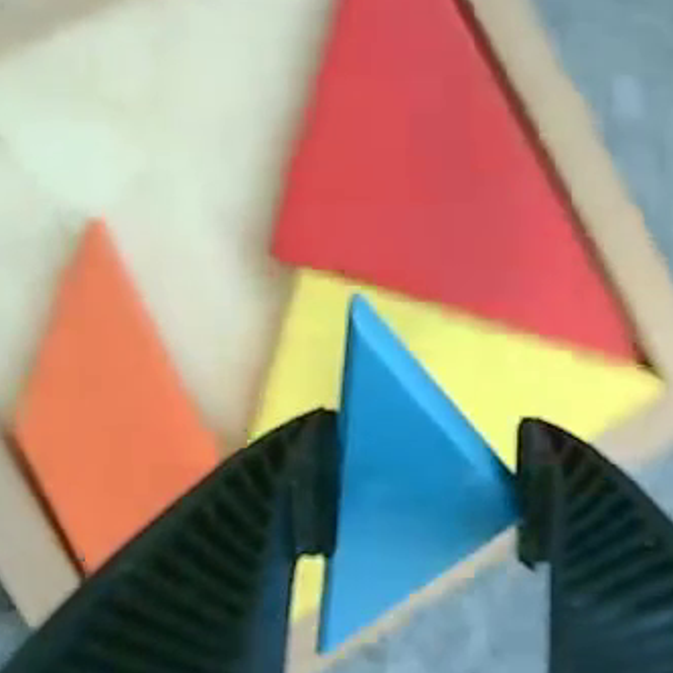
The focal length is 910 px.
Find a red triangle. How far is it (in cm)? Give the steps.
Position in the image: (420, 193)
Edge pixels: (272, 245), (515, 112)
Size in the image = √((515 - 272)² + (245 - 112)²) = 277 px
Real size ≈ 4.7 cm
Distance = focal length × real size / size in the image = 910 × 4.7 / 277 = 15.4 cm
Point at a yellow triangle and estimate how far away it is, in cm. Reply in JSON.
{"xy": [505, 376], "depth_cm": 15.7}
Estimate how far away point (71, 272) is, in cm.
14.1
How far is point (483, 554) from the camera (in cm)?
15.7
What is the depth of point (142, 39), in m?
0.151
